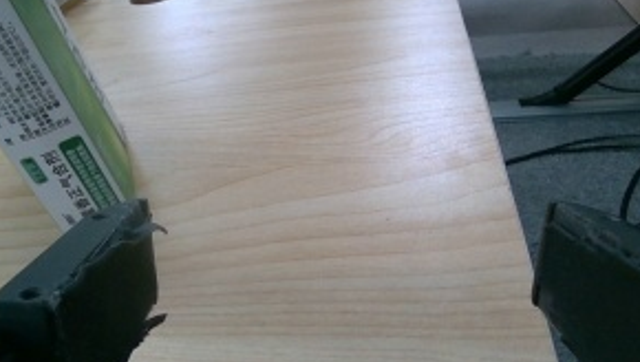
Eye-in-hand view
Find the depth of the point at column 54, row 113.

About 15.7 cm

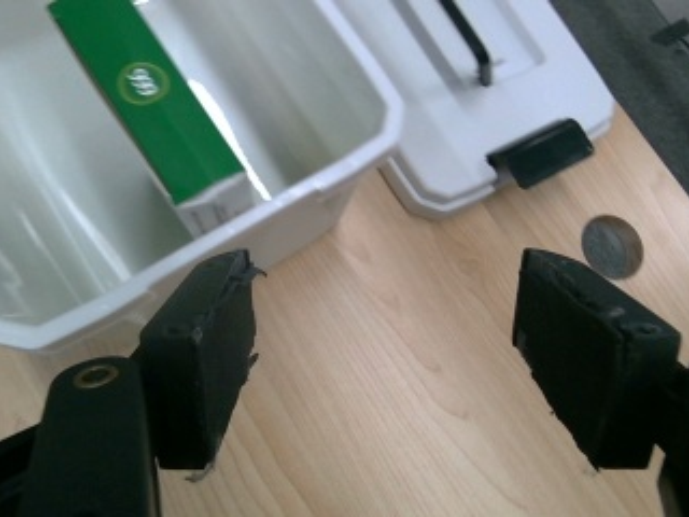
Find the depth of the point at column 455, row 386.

About 29.6 cm

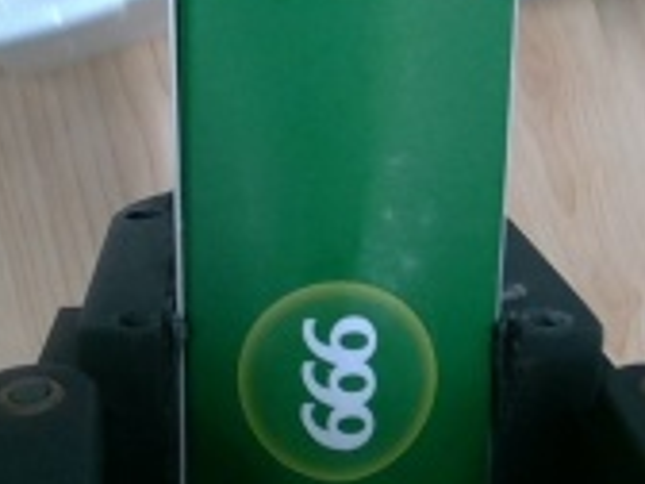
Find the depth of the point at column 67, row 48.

About 28.8 cm

